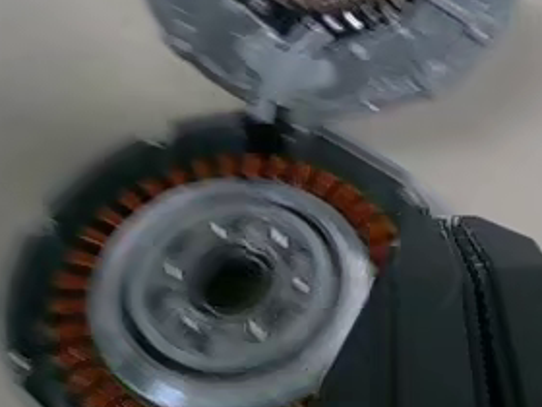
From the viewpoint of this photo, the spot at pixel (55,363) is 16 cm away.
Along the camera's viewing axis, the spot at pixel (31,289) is 17 cm out.
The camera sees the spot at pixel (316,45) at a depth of 18 cm.
